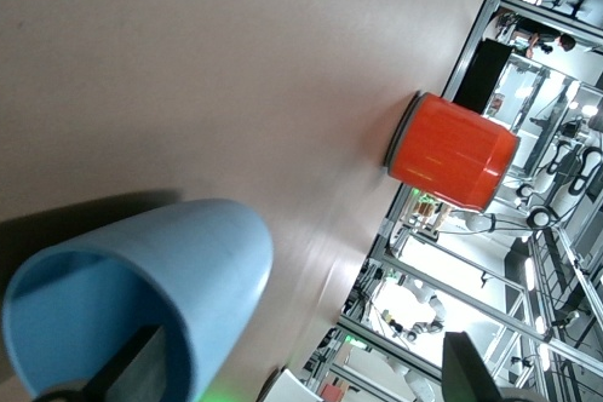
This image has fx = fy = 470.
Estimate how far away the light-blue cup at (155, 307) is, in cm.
18.0
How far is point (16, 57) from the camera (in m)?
0.132
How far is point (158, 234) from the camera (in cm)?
17.6
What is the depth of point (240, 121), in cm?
27.9
